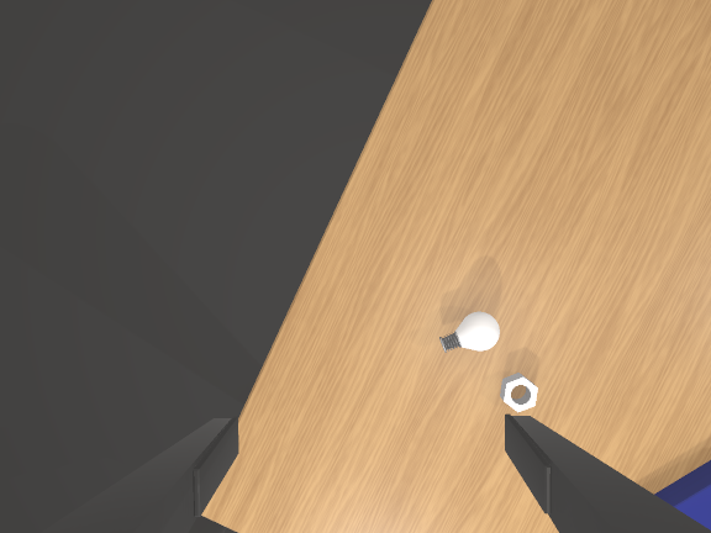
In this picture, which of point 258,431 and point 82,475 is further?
point 82,475

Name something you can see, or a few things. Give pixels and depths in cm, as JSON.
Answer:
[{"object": "nut", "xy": [525, 399], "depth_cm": 39.7}, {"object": "bulb", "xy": [473, 333], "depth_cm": 37.4}]

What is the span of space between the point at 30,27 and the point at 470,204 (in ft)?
4.464

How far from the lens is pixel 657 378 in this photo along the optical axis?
0.397m

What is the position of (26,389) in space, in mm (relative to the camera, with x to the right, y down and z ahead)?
(-860, 321, 1298)

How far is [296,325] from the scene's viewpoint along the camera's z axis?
41.1 cm

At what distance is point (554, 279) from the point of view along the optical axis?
15.59 inches

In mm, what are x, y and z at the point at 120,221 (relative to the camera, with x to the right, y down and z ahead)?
(-602, -116, 1255)

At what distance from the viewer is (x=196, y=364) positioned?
1.269 m

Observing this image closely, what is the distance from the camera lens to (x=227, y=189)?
1235mm

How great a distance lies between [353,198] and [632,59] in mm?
252

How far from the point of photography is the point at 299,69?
1.205 m

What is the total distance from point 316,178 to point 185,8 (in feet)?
1.756

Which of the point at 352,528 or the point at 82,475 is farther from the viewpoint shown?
the point at 82,475

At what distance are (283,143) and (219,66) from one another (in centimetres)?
25.2

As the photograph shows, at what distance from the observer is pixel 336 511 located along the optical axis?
0.419 m

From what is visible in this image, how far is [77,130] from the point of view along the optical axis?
4.089 feet

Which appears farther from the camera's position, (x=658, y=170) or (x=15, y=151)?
(x=15, y=151)
